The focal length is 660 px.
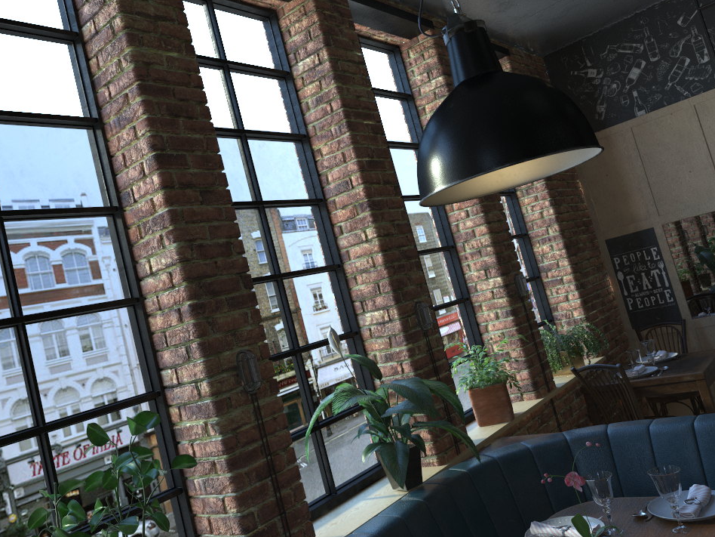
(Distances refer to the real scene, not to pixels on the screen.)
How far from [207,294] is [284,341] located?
736mm

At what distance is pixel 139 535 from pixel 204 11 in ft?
7.40

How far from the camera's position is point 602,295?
553 cm

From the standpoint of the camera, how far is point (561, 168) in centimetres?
214

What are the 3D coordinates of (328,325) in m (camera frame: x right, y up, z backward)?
(-0.14, -0.27, -3.19)

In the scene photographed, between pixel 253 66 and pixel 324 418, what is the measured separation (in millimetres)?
1696

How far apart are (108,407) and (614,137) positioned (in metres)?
4.80

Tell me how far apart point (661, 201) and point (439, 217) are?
221 centimetres

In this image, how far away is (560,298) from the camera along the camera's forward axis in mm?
5218

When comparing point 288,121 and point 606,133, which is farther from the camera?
point 606,133

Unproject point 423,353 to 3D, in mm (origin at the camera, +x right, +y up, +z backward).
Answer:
(315, -405, -3253)

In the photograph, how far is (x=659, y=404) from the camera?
567 centimetres

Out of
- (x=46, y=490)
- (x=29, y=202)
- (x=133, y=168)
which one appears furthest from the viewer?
(x=133, y=168)

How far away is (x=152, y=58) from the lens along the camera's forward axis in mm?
2311

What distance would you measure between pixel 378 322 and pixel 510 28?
2.89 meters

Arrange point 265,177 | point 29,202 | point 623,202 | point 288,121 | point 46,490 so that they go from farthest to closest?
point 623,202, point 288,121, point 265,177, point 29,202, point 46,490

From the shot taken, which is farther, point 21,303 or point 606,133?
point 606,133

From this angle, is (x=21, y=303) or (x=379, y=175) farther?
(x=379, y=175)

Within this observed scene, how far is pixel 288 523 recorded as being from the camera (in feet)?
7.55

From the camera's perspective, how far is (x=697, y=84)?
529 centimetres

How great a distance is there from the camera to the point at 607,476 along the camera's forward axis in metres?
2.40

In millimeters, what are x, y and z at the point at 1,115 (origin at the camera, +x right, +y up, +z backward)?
(-1167, 499, -2070)

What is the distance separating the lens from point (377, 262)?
10.5 feet
